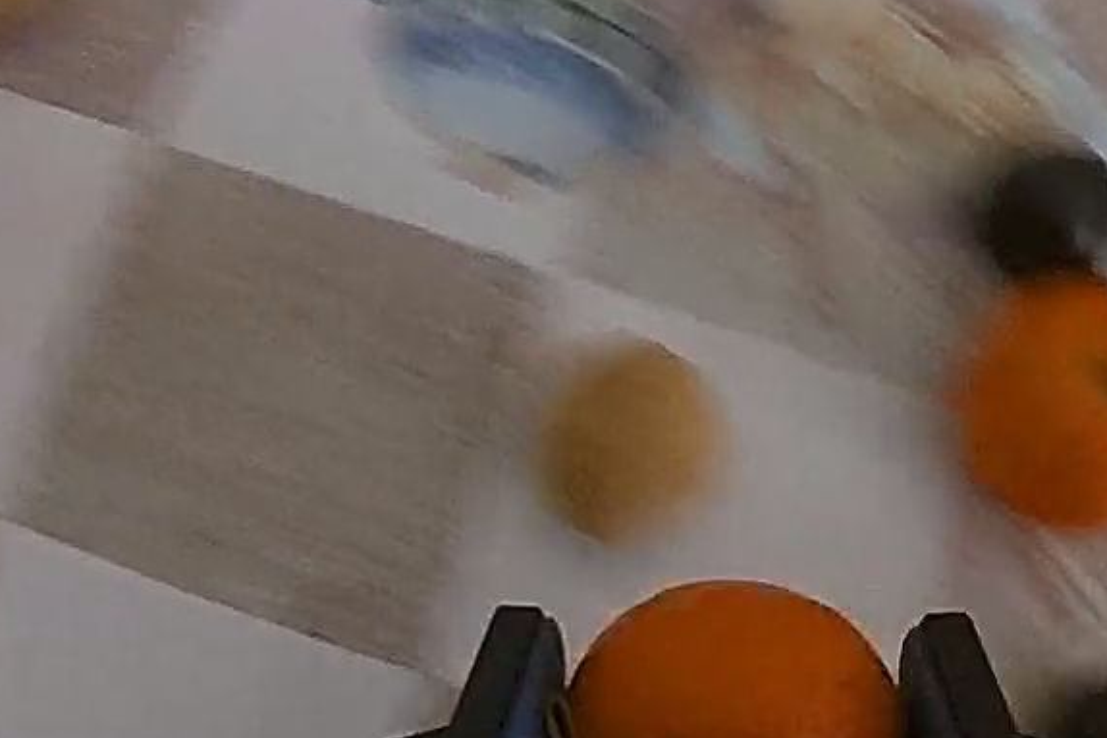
### Sweeping your eyes across the image from right to left, which do you reach first, the dark fruit at 1055,212 or the small tan round fruit at 637,430? Answer in JSON.
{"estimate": "the dark fruit"}

### Were the wrist camera rolled upside down about its lens axis, would the dark fruit at 1055,212 show up to the right or left of the small tan round fruit at 637,430? Answer in JSON.
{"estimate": "left"}

### Scanning this photo from bottom to top, which do you reach first, the orange at 733,725 or the small tan round fruit at 637,430? Answer in JSON.
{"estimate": "the orange"}

### In a vertically flipped version of this photo, is the orange at 733,725 on the left or right? Answer in JSON.
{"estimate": "right"}

